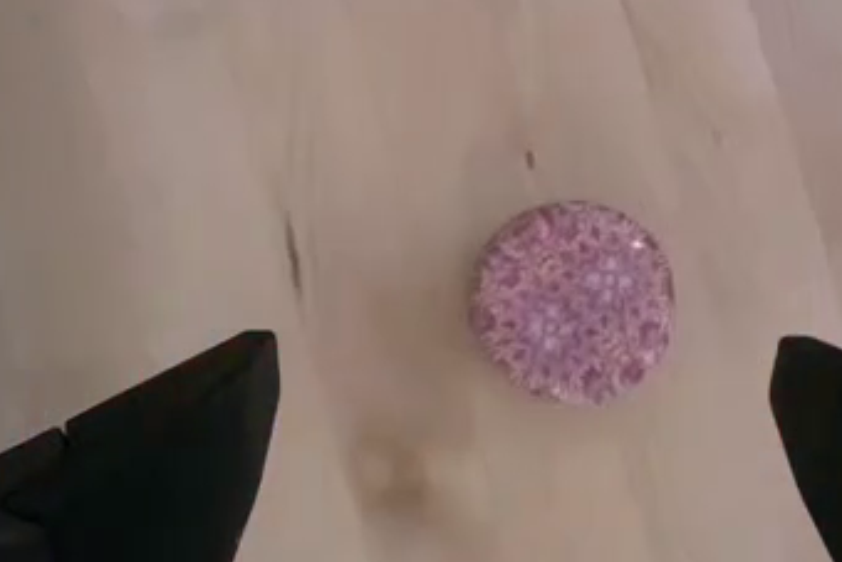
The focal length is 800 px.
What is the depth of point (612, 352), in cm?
24.8
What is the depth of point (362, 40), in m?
0.288
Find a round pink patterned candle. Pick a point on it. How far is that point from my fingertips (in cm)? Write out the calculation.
Where the fingertips would meet: at (522, 368), depth ≈ 11.0 cm
Round pink patterned candle: at (570, 315), depth ≈ 24.7 cm
Forward = object depth − fingertip depth = 24.7 − 11.0 = 13.7 cm
Right of the fingertips ≈ 2.8 cm
Down from the fingertips ≈ 0.8 cm
Distance = √(forward² + right² + down²) = √(13.7² + 2.8² + 0.8²) = 14.0 cm
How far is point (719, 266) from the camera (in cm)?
29.6
